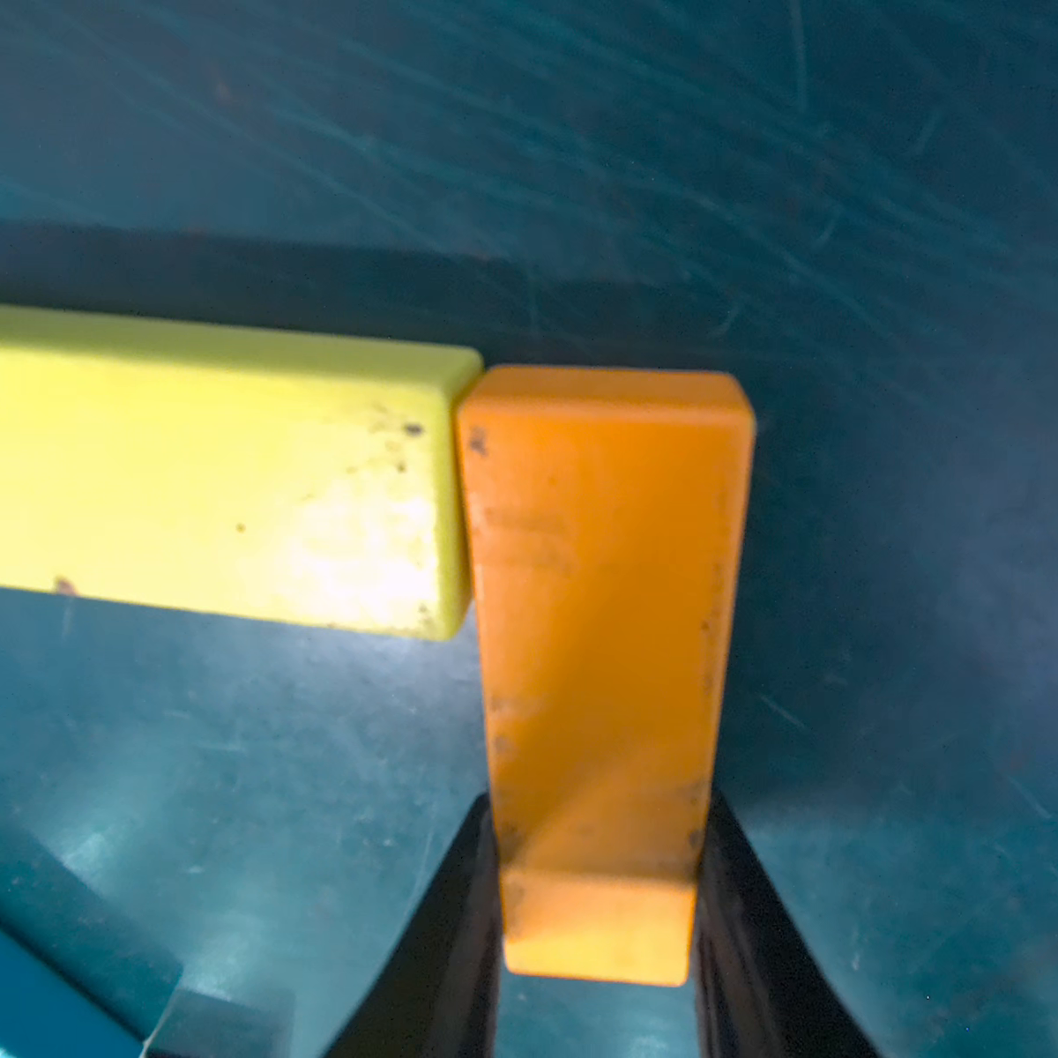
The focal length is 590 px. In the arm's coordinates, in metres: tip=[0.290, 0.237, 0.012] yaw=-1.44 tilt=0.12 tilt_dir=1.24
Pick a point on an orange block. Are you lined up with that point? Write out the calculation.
Orange block: at (605, 596)
Spot straight below the gripper: (586, 846)
Gap right in the image ≈ 0.003 m
Gap up in the image ≈ 0.050 m
Image right, in the arm's axes = (cos(yaw), sin(yaw)) = (cos(-1.44), sin(-1.44)) = (0.130, -0.991)
Image up, in the arm's axes = (-sin(yaw), cos(yaw)) = (0.991, 0.130)
Move = gap right × image right + gap up × image up = 0.003 × (0.130, -0.991) + 0.050 × (0.991, 0.130) = (0.050, 0.004) m
Target = tip + move = (0.290, 0.237) + (0.050, 0.004) = (0.340, 0.241) m
Distance to move = √(0.050² + 0.004²) = 0.050 m
Lined up (within 0.02 m)? 0.050 ≥ 0.02, so no
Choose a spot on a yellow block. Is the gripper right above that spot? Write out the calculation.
Yellow block: at (103, 467)
Spot straight below the gripper: (586, 846)
Gap right in the image ≈ -0.050 m
Gap up in the image ≈ 0.063 m
Image right, in the arm's axes = (cos(yaw), sin(yaw)) = (cos(-1.44), sin(-1.44)) = (0.130, -0.991)
Image up, in the arm's axes = (-sin(yaw), cos(yaw)) = (0.991, 0.130)
Move = gap right × image right + gap up × image up = -0.050 × (0.130, -0.991) + 0.063 × (0.991, 0.130) = (0.056, 0.058) m
Target = tip + move = (0.290, 0.237) + (0.056, 0.058) = (0.346, 0.295) m
Distance to move = √(0.056² + 0.058²) = 0.081 m
Lined up (within 0.02 m)? 0.081 ≥ 0.02, so no
